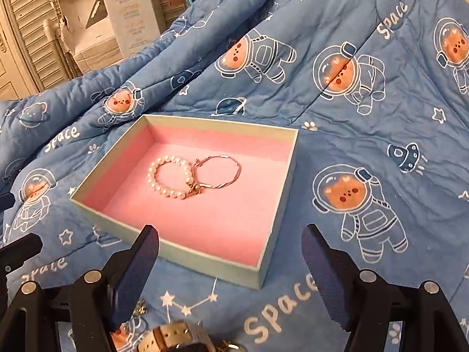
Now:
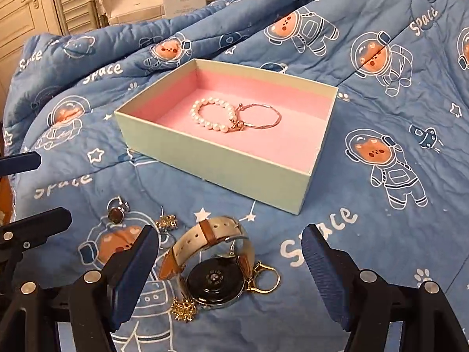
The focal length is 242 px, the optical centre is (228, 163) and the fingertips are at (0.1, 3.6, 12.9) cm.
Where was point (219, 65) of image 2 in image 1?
[170, 119]
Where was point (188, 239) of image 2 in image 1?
[147, 343]
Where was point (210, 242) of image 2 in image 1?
[162, 349]
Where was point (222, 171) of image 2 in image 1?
[178, 257]
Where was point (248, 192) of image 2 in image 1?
[207, 273]
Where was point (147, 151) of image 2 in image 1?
[109, 233]
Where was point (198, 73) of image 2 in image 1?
[151, 129]
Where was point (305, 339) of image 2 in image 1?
out of view
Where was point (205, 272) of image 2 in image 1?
out of view
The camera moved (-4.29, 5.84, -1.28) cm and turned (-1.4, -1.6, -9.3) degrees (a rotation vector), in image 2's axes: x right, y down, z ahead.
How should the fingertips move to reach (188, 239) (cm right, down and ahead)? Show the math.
In image 1: (147, 343)
Lens distortion: too large to triangulate
Estimated depth ≈ 13.2 cm
Right of the camera ≈ -2.3 cm
Down from the camera ≈ 4.3 cm
Offset = (right, down, depth) - fingertips = (-2.3, 4.3, 13.2) - (0.1, 3.6, 12.9) = (-2.4, 0.7, 0.3) cm
Between the fingers? maybe
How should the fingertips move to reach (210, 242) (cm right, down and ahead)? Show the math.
In image 1: (162, 349)
Lens distortion: too large to triangulate
Estimated depth ≈ 12.5 cm
Right of the camera = (x - centre x) · depth / focal length = (210 - 228) · 12.5 / 242 = -0.9 cm
Down from the camera = (y - centre y) · depth / focal length = (242 - 163) · 12.5 / 242 = 4.1 cm
Offset = (right, down, depth) - fingertips = (-0.9, 4.1, 12.5) - (0.1, 3.6, 12.9) = (-1.0, 0.5, -0.4) cm
Between the fingers? yes
